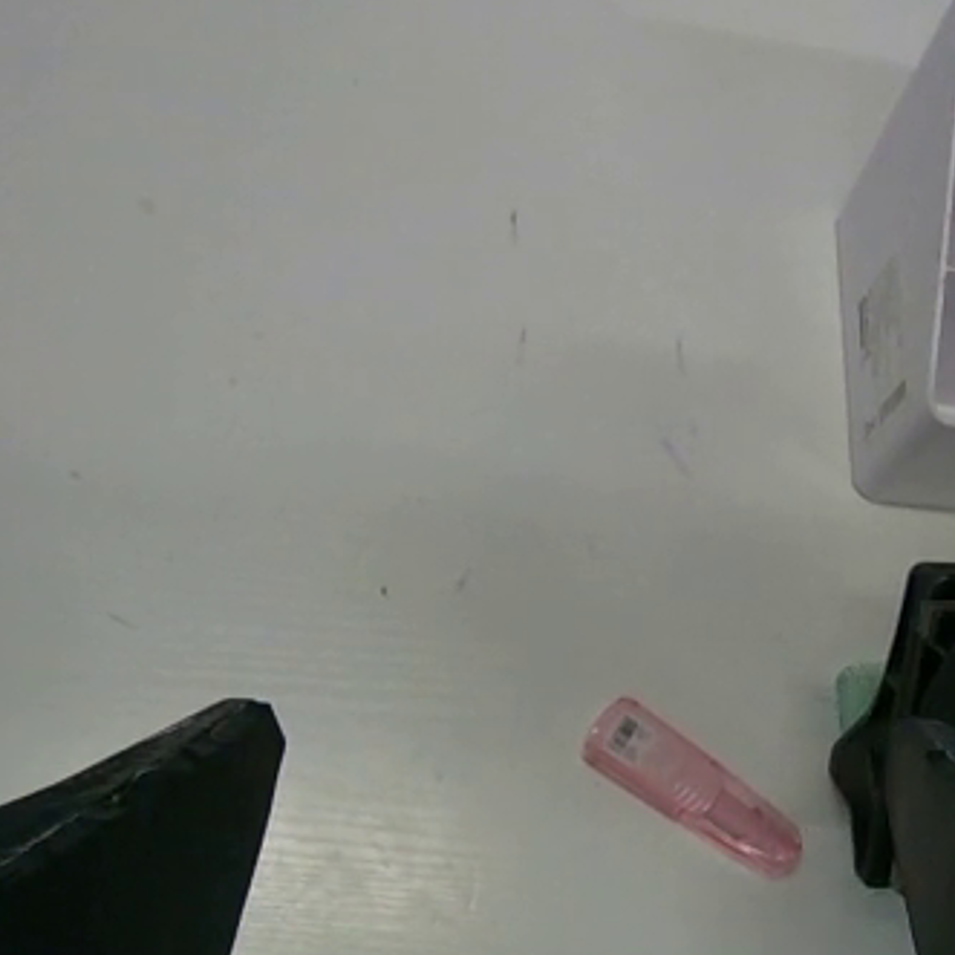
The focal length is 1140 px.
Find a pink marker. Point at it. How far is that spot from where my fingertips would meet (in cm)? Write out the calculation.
Where the fingertips would meet: at (574, 737), depth ~ 14.9 cm
Pink marker: at (630, 745), depth ~ 39.1 cm
Ahead = object depth - fingertip depth = 39.1 - 14.9 = 24.2 cm
Right of the fingertips ~ 0.9 cm
Down from the fingertips ~ 3.0 cm
Total distance = sqrt(ahead**2 + right**2 + down**2) = sqrt(24.2**2 + 0.9**2 + 3.0**2) = 24.4 cm
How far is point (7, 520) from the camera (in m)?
0.386
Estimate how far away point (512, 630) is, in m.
0.409
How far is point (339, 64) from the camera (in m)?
0.471
